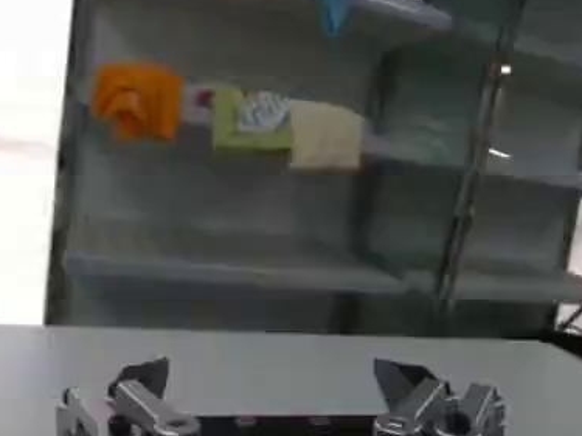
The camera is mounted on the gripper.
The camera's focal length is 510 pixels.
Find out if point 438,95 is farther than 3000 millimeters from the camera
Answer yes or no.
no

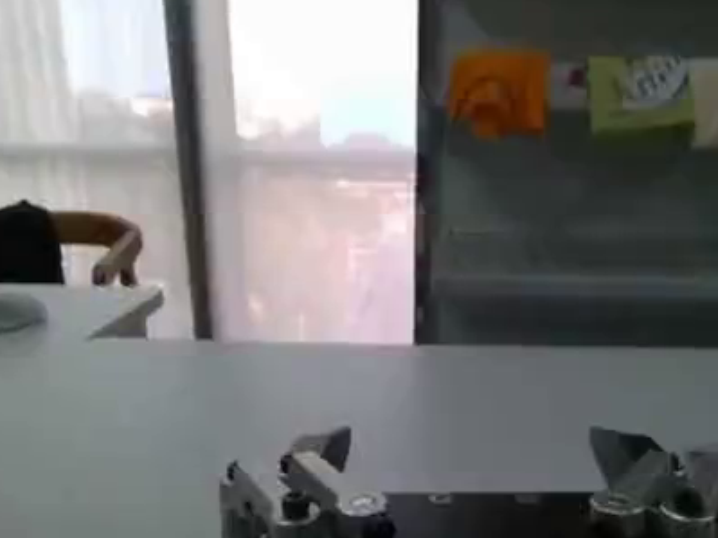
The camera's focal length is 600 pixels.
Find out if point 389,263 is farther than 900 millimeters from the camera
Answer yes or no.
yes

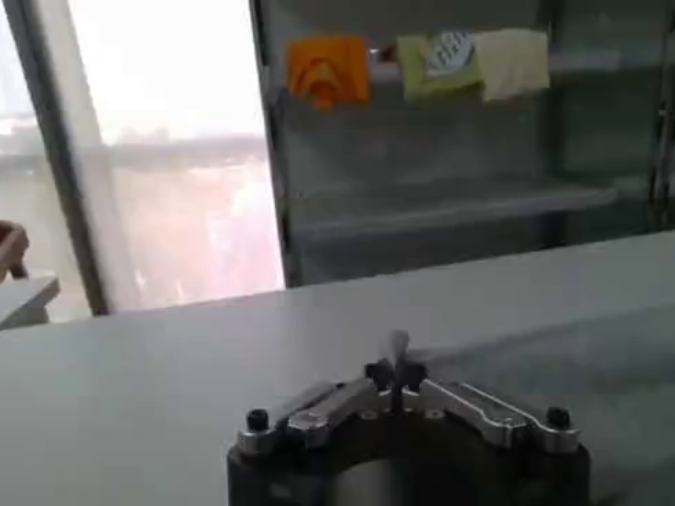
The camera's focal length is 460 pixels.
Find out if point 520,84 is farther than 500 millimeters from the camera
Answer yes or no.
yes

